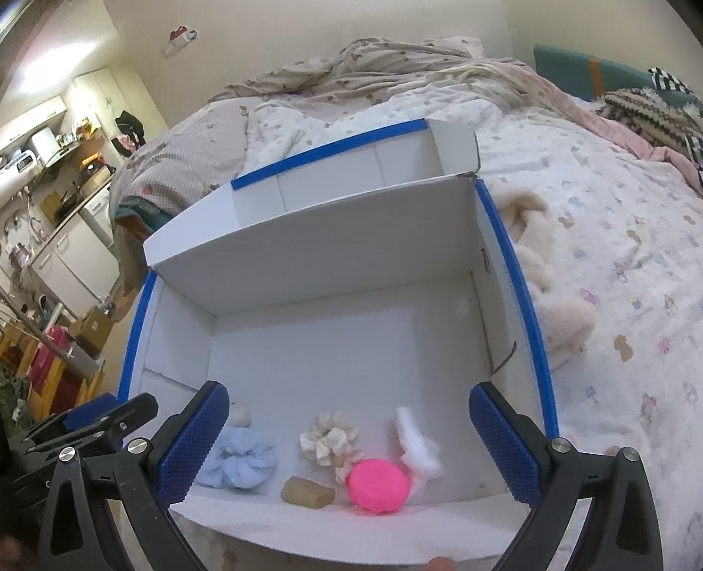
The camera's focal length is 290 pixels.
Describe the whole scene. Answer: An open white box with blue edging sits in front of a bed with patterned sheets and rumpled blankets, and a few small items lie near the front of the box. Two black gripper jaws with blue pads reach in from the bottom of the view. A cluttered kitchen area with white cabinets is visible in the background on the left.
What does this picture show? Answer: A gripper with two blue-padded jaws is held over an open white box of small soft-looking items beside a bed.
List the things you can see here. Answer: A gripper, a white box with blue edges, a light blue scrunchie, a cream scrunchie, a tan block, a bright pink round object, a crumpled white item, a bed with blankets, and a kitchen area.
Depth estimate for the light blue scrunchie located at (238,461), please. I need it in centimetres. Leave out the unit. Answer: 21.4
